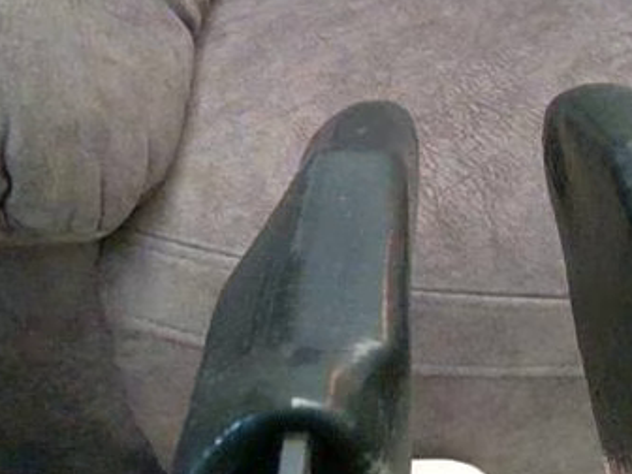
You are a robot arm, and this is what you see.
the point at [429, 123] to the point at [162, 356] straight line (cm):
16.2
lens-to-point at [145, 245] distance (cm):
34.6
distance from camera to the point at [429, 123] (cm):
34.9
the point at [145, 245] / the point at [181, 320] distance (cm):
3.7
